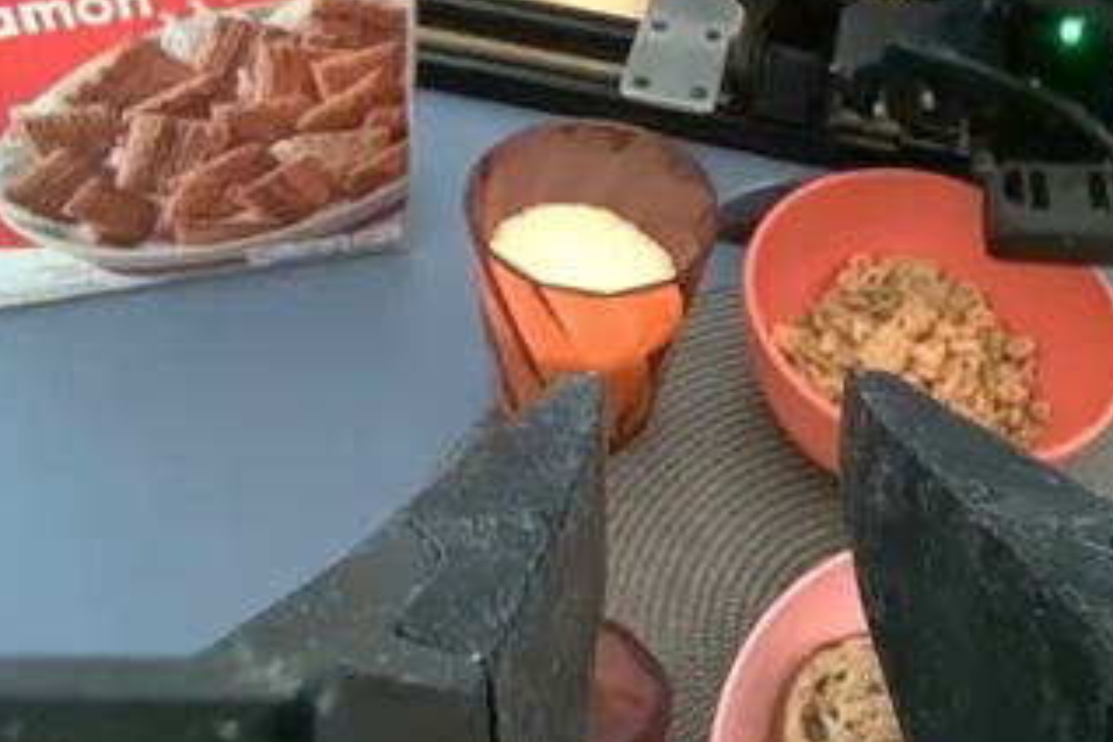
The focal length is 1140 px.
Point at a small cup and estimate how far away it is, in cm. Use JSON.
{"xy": [575, 162], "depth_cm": 43.0}
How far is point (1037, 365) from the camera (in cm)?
46.1
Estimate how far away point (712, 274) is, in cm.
52.8
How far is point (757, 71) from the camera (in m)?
0.578
